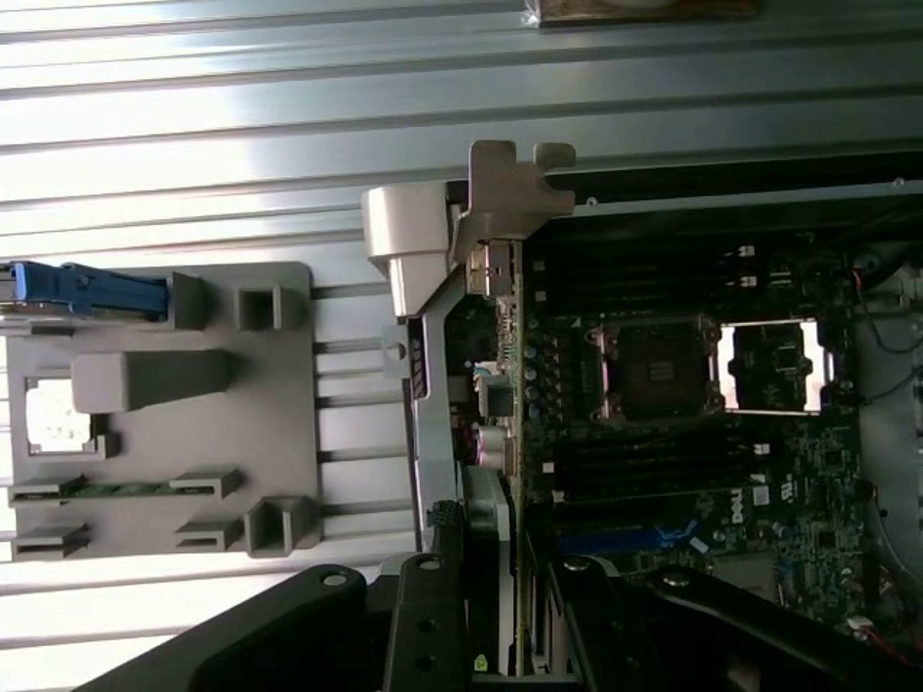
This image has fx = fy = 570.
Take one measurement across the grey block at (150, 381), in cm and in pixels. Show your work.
Actual span ≈ 2.8 cm
Endpoints: (149, 350), (152, 403)
Apparent span = √((152 − 149)² + (403 − 350)²) = 53 px
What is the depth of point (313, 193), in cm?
41.4
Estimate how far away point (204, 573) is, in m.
0.416
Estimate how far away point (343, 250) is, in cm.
41.4
